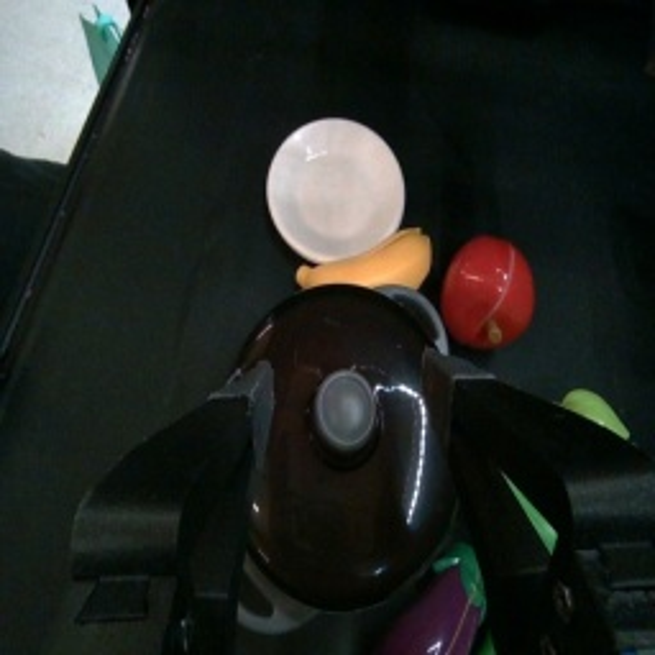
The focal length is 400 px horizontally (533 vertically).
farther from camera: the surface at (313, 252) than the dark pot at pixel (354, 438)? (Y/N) Y
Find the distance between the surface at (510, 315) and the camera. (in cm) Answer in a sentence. From the lens, the surface at (510, 315) is about 24 centimeters away.
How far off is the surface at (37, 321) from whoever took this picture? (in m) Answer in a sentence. The surface at (37, 321) has a depth from the camera of 0.27 meters.
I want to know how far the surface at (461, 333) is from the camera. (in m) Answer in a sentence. In camera coordinates, the surface at (461, 333) has a depth of 0.25 meters.
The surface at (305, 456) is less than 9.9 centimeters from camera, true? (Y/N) N
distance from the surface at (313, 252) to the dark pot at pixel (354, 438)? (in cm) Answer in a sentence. The real-world distance between the surface at (313, 252) and the dark pot at pixel (354, 438) is approximately 14 centimeters.
